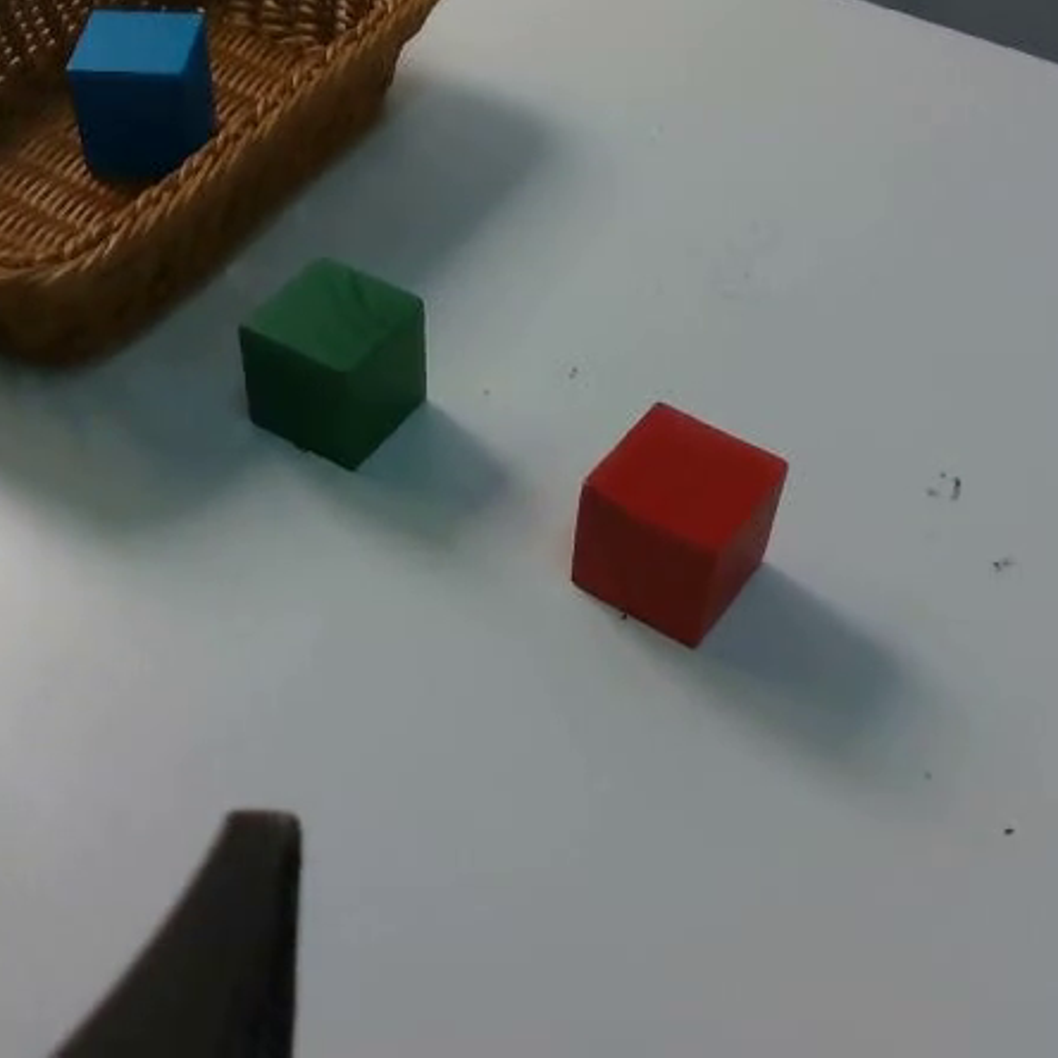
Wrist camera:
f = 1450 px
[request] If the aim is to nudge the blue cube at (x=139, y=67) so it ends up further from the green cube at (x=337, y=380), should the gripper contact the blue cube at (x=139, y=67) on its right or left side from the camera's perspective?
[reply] right
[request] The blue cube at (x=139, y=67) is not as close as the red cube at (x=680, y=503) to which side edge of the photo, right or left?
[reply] right
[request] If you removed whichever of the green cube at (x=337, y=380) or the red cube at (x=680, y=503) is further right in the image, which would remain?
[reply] the green cube
